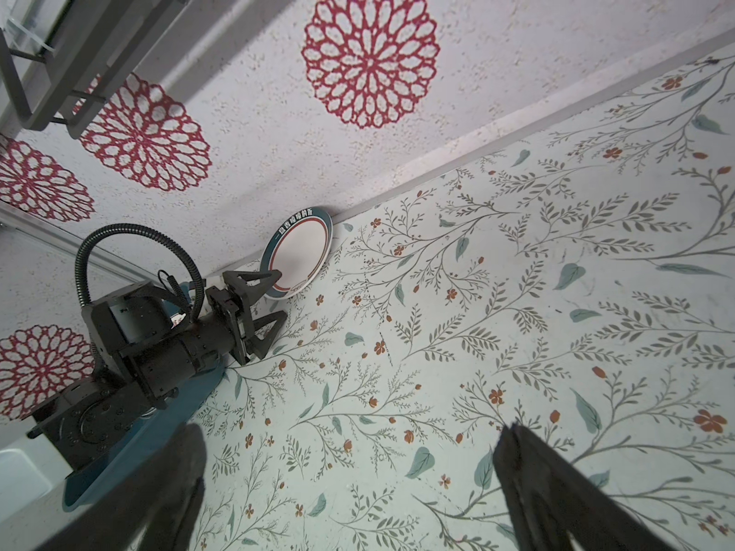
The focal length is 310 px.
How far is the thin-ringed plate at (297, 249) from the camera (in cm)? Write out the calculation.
Actual size ≈ 17.6 cm
Edges: (268, 296), (322, 210)
Size in pixels = √((322 - 268)² + (296 - 210)²) = 102 px
Distance from the camera = focal length × actual size / size in pixels = 310 × 17.6 / 102 = 53.5 cm
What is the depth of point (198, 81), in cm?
41.8
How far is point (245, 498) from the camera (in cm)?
40.0
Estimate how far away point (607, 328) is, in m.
0.267
